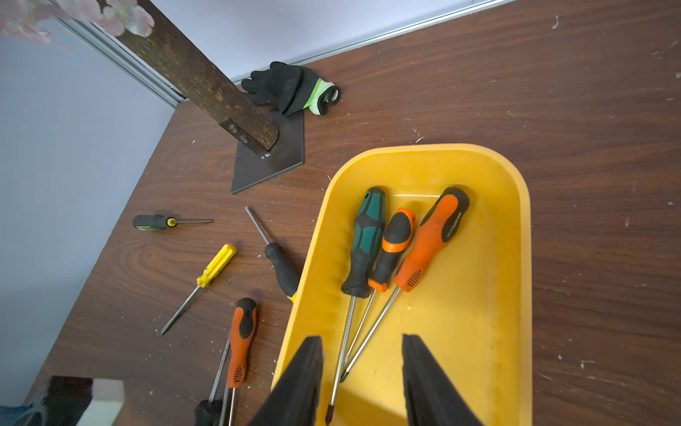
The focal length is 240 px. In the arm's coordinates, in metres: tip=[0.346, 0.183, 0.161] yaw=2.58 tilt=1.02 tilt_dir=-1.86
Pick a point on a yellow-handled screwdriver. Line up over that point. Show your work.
Yellow-handled screwdriver: at (228, 250)
Spot straight below the gripper: (419, 352)
Gap right in the image: about -0.250 m
Gap up in the image: about 0.118 m
Image right, in the arm's axes = (cos(yaw), sin(yaw)) = (cos(2.58), sin(2.58)) = (-0.846, 0.533)
Image up, in the arm's axes = (-sin(yaw), cos(yaw)) = (-0.533, -0.846)
Move = gap right * image right + gap up * image up = -0.250 * (-0.846, 0.533) + 0.118 * (-0.533, -0.846) = (0.149, -0.233) m
Goal = tip + move = (0.346, 0.183) + (0.149, -0.233) = (0.495, -0.050) m
Distance to move = sqrt(0.149^2 + (-0.233)^2) = 0.277 m
Lined up before moving (within 0.02 m)? 0.277 >= 0.02, so no
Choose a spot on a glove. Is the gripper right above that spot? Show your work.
Glove: at (287, 87)
Spot straight below the gripper: (419, 352)
Gap right in the image: about -0.170 m
Gap up in the image: about 0.377 m
Image right, in the arm's axes = (cos(yaw), sin(yaw)) = (cos(2.58), sin(2.58)) = (-0.846, 0.533)
Image up, in the arm's axes = (-sin(yaw), cos(yaw)) = (-0.533, -0.846)
Move = gap right * image right + gap up * image up = -0.170 * (-0.846, 0.533) + 0.377 * (-0.533, -0.846) = (-0.057, -0.410) m
Goal = tip + move = (0.346, 0.183) + (-0.057, -0.410) = (0.289, -0.227) m
Distance to move = sqrt((-0.057)^2 + (-0.410)^2) = 0.414 m
Lined up (within 0.02 m)? 0.414 >= 0.02, so no
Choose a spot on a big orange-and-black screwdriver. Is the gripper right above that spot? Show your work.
Big orange-and-black screwdriver: at (441, 222)
Spot straight below the gripper: (419, 352)
Gap right in the image: about 0.038 m
Gap up in the image: about 0.094 m
Image right, in the arm's axes = (cos(yaw), sin(yaw)) = (cos(2.58), sin(2.58)) = (-0.846, 0.533)
Image up, in the arm's axes = (-sin(yaw), cos(yaw)) = (-0.533, -0.846)
Move = gap right * image right + gap up * image up = 0.038 * (-0.846, 0.533) + 0.094 * (-0.533, -0.846) = (-0.082, -0.059) m
Goal = tip + move = (0.346, 0.183) + (-0.082, -0.059) = (0.264, 0.124) m
Distance to move = sqrt((-0.082)^2 + (-0.059)^2) = 0.101 m
Lined up (within 0.02 m)? 0.101 >= 0.02, so no
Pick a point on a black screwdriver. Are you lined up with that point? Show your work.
Black screwdriver: at (287, 272)
Spot straight below the gripper: (419, 352)
Gap right in the image: about -0.134 m
Gap up in the image: about 0.074 m
Image right, in the arm's axes = (cos(yaw), sin(yaw)) = (cos(2.58), sin(2.58)) = (-0.846, 0.533)
Image up, in the arm's axes = (-sin(yaw), cos(yaw)) = (-0.533, -0.846)
Move = gap right * image right + gap up * image up = -0.134 * (-0.846, 0.533) + 0.074 * (-0.533, -0.846) = (0.074, -0.134) m
Goal = tip + move = (0.346, 0.183) + (0.074, -0.134) = (0.420, 0.049) m
Distance to move = sqrt(0.074^2 + (-0.134)^2) = 0.153 m
Lined up (within 0.02 m)? 0.153 >= 0.02, so no
